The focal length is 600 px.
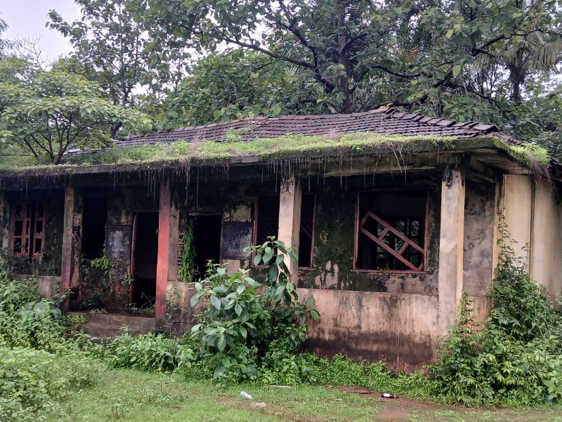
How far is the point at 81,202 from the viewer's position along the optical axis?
10.8 metres

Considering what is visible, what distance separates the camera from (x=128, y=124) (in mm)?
11212

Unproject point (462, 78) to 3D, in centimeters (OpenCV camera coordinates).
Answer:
(458, -334, 1551)

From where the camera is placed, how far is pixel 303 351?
837 centimetres

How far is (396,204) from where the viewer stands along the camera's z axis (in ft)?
31.4

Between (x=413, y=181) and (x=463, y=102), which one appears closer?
(x=413, y=181)

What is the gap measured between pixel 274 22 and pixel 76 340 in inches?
414

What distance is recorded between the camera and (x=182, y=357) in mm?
7835

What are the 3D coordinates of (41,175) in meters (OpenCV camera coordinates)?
(-4.15, -0.61, 10.18)

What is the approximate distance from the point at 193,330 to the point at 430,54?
1032 centimetres

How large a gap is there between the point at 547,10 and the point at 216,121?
25.9 ft

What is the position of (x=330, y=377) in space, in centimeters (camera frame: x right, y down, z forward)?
(64, 214, 774)

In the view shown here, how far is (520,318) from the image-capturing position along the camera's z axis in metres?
7.99

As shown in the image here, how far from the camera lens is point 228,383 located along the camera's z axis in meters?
7.27

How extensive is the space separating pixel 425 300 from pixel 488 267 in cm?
122

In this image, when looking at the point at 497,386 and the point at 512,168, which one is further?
the point at 512,168

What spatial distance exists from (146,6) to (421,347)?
1413 cm

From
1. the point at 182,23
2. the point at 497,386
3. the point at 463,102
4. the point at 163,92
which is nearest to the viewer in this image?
the point at 497,386

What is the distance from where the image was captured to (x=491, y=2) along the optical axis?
43.2 ft

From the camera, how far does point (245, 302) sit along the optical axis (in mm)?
7661

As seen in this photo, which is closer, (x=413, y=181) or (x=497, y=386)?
(x=497, y=386)

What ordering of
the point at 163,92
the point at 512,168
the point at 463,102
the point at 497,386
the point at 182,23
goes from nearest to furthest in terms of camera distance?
the point at 497,386 < the point at 512,168 < the point at 463,102 < the point at 182,23 < the point at 163,92

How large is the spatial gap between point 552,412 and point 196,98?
506 inches
